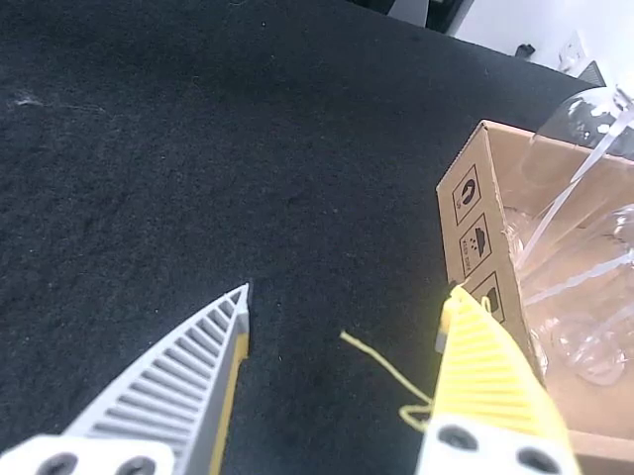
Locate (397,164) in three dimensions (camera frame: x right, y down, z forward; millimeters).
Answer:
(57, -41, 277)

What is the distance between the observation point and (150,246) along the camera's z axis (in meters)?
0.206

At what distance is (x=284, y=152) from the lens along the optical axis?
10.30 inches

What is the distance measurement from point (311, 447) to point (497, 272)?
10.0cm

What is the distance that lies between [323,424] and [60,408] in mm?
95

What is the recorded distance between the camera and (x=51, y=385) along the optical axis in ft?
0.535

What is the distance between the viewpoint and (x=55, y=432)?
155mm

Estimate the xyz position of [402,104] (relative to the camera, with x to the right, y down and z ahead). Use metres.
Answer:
(0.069, -0.090, 0.317)

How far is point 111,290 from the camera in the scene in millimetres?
190

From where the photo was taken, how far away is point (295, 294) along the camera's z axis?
20.7 cm

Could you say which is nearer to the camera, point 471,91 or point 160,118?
point 160,118

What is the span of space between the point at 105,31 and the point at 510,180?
267mm

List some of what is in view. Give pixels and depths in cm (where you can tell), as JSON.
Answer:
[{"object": "loose yellow thread", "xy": [385, 363]}, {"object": "box", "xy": [475, 224], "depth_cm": 21.3}]

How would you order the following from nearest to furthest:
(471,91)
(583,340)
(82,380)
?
(82,380) < (583,340) < (471,91)

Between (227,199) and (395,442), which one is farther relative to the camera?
(227,199)

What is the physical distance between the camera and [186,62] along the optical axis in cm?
29.3

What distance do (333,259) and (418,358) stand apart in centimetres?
6.0

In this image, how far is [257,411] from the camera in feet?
0.566
